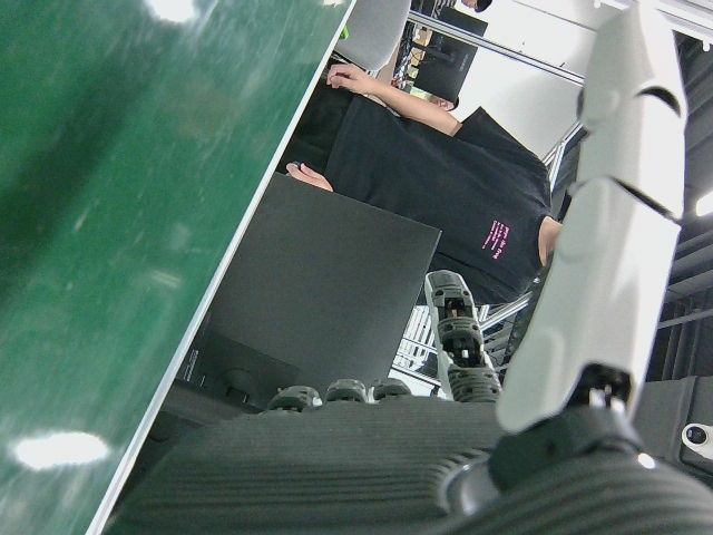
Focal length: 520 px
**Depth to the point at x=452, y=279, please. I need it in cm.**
The point at x=452, y=279 sits about 22.5 cm away.

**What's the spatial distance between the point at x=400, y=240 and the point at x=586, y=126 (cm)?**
About 50.2 cm apart.

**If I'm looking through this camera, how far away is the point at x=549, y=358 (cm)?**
Somewhere near 7.3 cm.

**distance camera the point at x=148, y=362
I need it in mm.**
Roughly 220 mm from the viewpoint.

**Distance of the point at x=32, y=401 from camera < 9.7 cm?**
No

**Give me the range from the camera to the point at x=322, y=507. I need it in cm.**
Its depth is about 7.2 cm.

